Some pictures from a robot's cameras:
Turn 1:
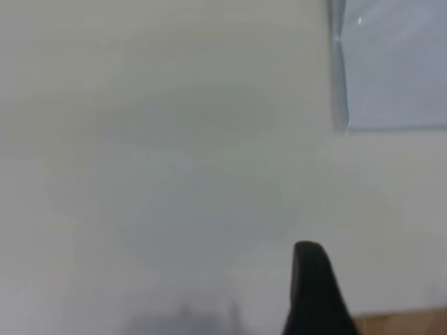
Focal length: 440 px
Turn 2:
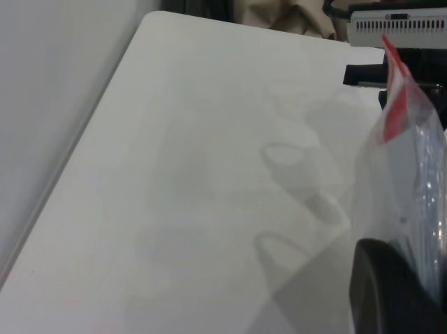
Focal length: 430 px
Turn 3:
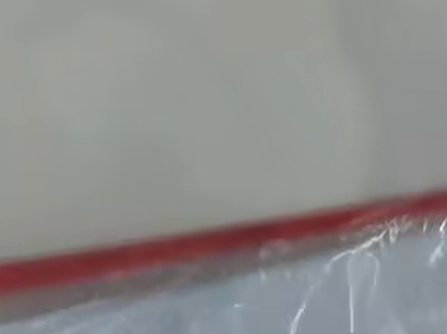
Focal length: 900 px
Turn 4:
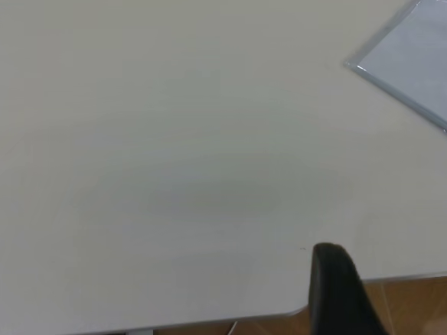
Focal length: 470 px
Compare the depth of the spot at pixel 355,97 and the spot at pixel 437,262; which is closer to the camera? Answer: The spot at pixel 437,262
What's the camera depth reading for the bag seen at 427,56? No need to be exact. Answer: About 57 cm
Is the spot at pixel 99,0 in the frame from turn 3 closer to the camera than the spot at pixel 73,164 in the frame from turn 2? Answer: Yes
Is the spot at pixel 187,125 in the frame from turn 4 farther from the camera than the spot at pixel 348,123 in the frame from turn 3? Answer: Yes
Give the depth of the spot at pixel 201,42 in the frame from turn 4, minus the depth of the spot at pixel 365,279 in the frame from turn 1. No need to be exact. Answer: 11 cm
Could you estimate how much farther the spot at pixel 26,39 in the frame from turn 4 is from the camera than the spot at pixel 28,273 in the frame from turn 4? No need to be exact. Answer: About 13 cm
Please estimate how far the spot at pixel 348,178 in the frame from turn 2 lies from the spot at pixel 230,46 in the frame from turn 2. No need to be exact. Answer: About 31 cm
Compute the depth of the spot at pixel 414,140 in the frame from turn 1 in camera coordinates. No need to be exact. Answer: About 52 cm
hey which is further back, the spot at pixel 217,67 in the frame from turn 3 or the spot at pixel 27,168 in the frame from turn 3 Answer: The spot at pixel 217,67 in the frame from turn 3
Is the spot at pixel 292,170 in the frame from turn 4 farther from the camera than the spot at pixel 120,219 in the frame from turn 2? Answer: Yes
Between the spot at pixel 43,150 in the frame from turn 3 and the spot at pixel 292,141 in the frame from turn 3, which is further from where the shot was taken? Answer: The spot at pixel 292,141 in the frame from turn 3
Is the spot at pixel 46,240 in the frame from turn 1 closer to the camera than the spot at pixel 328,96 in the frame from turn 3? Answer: No
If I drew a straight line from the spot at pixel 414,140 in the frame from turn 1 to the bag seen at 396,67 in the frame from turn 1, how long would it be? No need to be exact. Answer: About 10 cm
